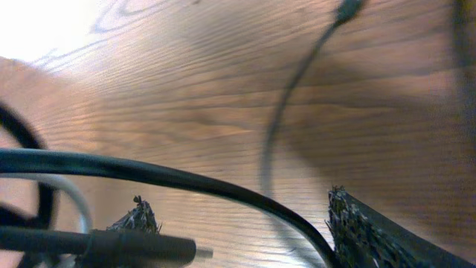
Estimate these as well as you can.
forward reach from the gripper tips to the black plug located at (346, 12) ... 13.7 cm
left/right shift for the black plug located at (346, 12) ... Right: 8.5 cm
the black plug located at (346, 12) vertical displacement from gripper boresight, wrist camera ... Up: 7.9 cm
